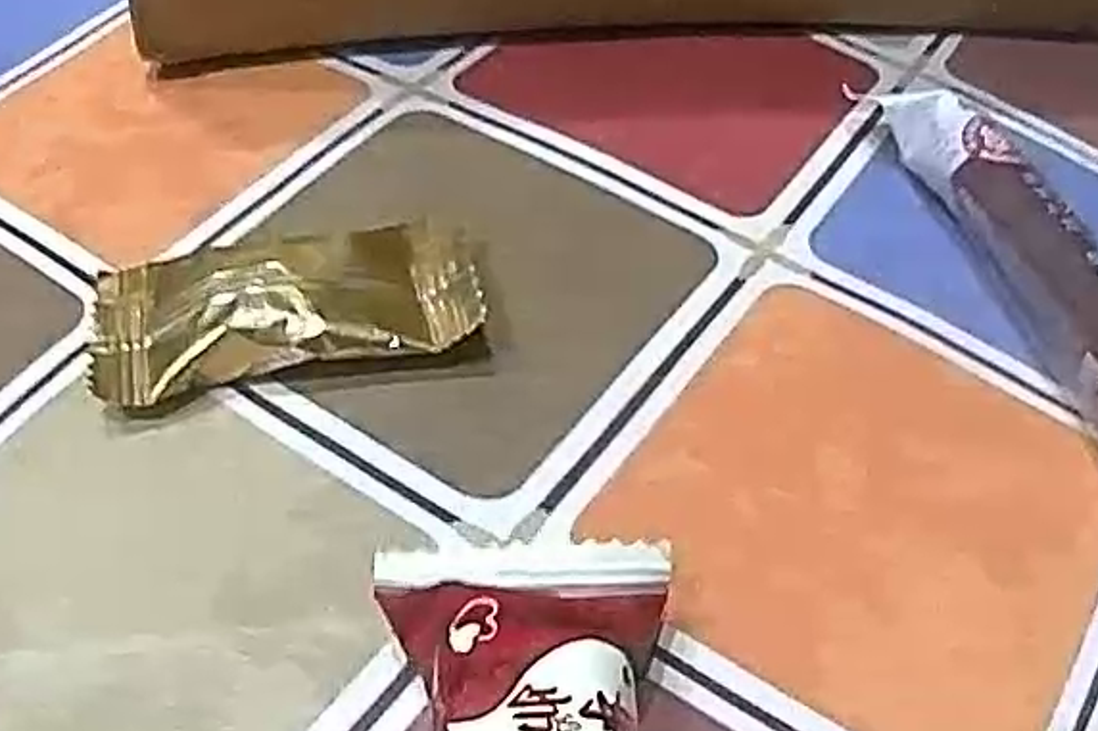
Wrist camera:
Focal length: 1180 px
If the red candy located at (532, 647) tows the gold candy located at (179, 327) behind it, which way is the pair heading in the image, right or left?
right
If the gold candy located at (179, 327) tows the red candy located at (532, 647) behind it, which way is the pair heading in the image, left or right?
left
